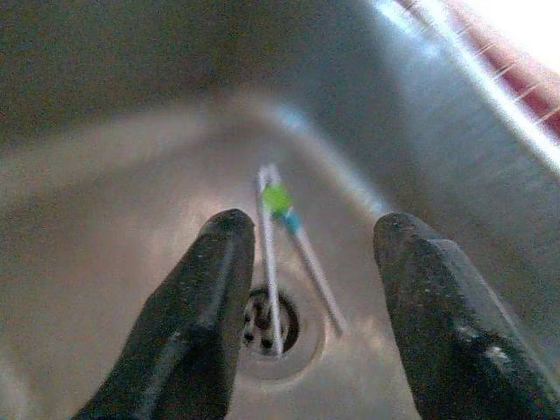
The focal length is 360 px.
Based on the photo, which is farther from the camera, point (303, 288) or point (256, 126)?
point (256, 126)

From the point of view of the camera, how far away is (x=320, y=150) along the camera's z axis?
31.7 cm

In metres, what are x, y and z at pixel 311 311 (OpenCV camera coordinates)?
(0.024, 0.080, 0.261)

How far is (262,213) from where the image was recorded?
28.5cm

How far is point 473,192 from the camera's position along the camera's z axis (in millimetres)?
238

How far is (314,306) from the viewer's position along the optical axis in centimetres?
26.3

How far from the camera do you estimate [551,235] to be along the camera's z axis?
0.709ft

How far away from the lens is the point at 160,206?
25.8 cm

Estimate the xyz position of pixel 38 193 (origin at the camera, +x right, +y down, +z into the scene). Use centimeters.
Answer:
(-16.0, -0.8, 22.9)

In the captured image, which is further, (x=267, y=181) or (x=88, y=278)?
(x=267, y=181)

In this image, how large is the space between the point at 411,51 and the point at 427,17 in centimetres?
2.1

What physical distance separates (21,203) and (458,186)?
295 mm

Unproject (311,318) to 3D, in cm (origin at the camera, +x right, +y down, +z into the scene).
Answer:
(2.4, 8.5, 25.9)

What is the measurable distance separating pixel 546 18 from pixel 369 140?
0.15 meters

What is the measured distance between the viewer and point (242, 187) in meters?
0.29

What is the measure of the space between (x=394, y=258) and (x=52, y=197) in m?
0.23

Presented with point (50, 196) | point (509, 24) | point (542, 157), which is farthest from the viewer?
point (509, 24)

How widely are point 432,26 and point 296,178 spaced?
0.15 metres

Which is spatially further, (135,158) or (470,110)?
(135,158)

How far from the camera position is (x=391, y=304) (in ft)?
0.28

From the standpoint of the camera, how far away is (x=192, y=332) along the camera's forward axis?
0.06m

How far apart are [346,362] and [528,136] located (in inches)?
7.49

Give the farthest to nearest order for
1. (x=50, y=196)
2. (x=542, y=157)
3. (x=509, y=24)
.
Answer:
(x=509, y=24) → (x=50, y=196) → (x=542, y=157)
